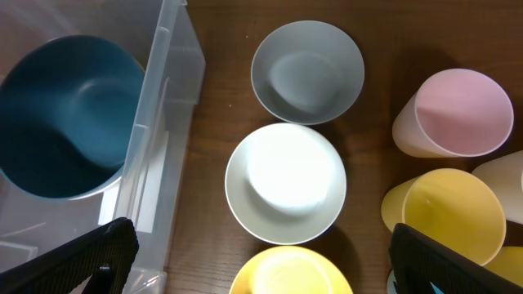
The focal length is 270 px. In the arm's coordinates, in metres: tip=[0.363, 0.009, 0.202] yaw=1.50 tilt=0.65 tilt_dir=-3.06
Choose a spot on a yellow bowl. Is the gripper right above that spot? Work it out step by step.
Yellow bowl: at (288, 269)
Spot straight below the gripper: (280, 217)
Gap right in the image ~ 0.007 m
Gap up in the image ~ -0.056 m
Image right, in the arm's axes = (cos(yaw), sin(yaw)) = (cos(1.50), sin(1.50)) = (0.071, 0.997)
Image up, in the arm's axes = (-sin(yaw), cos(yaw)) = (-0.997, 0.071)
Move = gap right * image right + gap up * image up = 0.007 * (0.071, 0.997) + (-0.056) * (-0.997, 0.071) = (0.056, 0.003) m
New position = tip + move = (0.363, 0.009) + (0.056, 0.003) = (0.419, 0.012) m
Distance to move = sqrt(0.056**2 + 0.003**2) = 0.056 m
Lined up (within 0.02 m)? 0.056 >= 0.02, so no
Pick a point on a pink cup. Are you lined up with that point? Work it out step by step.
Pink cup: at (454, 119)
Spot straight below the gripper: (280, 217)
Gap right in the image ~ 0.181 m
Gap up in the image ~ 0.100 m
Image right, in the arm's axes = (cos(yaw), sin(yaw)) = (cos(1.50), sin(1.50)) = (0.071, 0.997)
Image up, in the arm's axes = (-sin(yaw), cos(yaw)) = (-0.997, 0.071)
Move = gap right * image right + gap up * image up = 0.181 * (0.071, 0.997) + 0.100 * (-0.997, 0.071) = (-0.087, 0.188) m
New position = tip + move = (0.363, 0.009) + (-0.087, 0.188) = (0.276, 0.197) m
Distance to move = sqrt((-0.087)**2 + 0.188**2) = 0.207 m
Lined up (within 0.02 m)? 0.207 >= 0.02, so no
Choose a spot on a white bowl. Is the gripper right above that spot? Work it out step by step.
White bowl: at (286, 179)
Spot straight below the gripper: (280, 217)
Gap right in the image ~ 0.006 m
Gap up in the image ~ 0.042 m
Image right, in the arm's axes = (cos(yaw), sin(yaw)) = (cos(1.50), sin(1.50)) = (0.071, 0.997)
Image up, in the arm's axes = (-sin(yaw), cos(yaw)) = (-0.997, 0.071)
Move = gap right * image right + gap up * image up = 0.006 * (0.071, 0.997) + 0.042 * (-0.997, 0.071) = (-0.041, 0.009) m
New position = tip + move = (0.363, 0.009) + (-0.041, 0.009) = (0.322, 0.018) m
Distance to move = sqrt((-0.041)**2 + 0.009**2) = 0.042 m
Lined up (within 0.02 m)? 0.042 >= 0.02, so no
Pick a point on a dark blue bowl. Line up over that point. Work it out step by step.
Dark blue bowl: at (71, 86)
Spot straight below the gripper: (280, 217)
Gap right in the image ~ -0.241 m
Gap up in the image ~ 0.145 m
Image right, in the arm's axes = (cos(yaw), sin(yaw)) = (cos(1.50), sin(1.50)) = (0.071, 0.997)
Image up, in the arm's axes = (-sin(yaw), cos(yaw)) = (-0.997, 0.071)
Move = gap right * image right + gap up * image up = -0.241 * (0.071, 0.997) + 0.145 * (-0.997, 0.071) = (-0.162, -0.230) m
New position = tip + move = (0.363, 0.009) + (-0.162, -0.230) = (0.201, -0.221) m
Distance to move = sqrt((-0.162)**2 + (-0.230)**2) = 0.281 m
Already lined up (within 0.02 m)? 0.281 >= 0.02, so no
